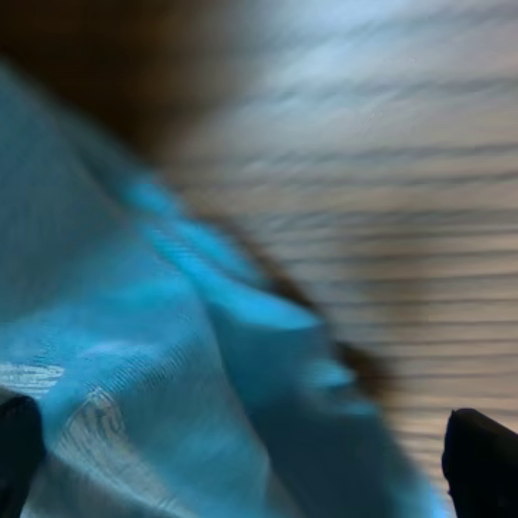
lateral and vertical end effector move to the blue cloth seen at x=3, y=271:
left: 4.6 cm, up: 3.1 cm
